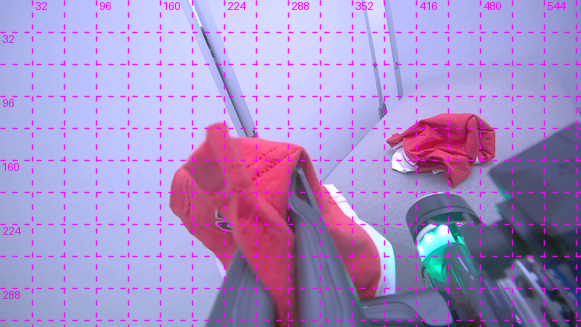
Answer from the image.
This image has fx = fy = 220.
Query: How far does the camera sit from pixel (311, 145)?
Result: Roughly 39.0 inches.
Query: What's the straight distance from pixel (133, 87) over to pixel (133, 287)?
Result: Roughly 18.4 inches.
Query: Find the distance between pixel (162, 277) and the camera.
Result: Roughly 21.5 inches.
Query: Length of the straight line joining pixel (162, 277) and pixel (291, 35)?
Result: Roughly 35.7 inches.
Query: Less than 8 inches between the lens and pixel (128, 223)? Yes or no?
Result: No.
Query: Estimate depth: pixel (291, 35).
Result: Roughly 34.0 inches.
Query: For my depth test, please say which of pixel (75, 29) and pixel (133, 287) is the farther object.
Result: Pixel (133, 287).
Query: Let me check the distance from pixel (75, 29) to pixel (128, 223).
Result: Roughly 16.5 inches.
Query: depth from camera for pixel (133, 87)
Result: Roughly 19.4 inches.
